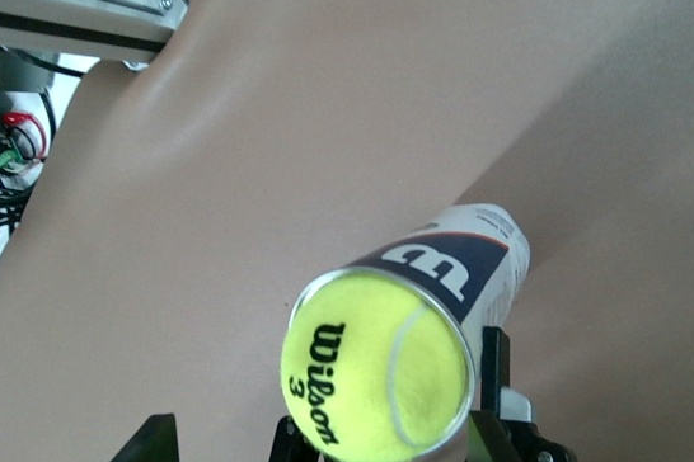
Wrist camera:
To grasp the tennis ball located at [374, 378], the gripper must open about 2.6 inches.
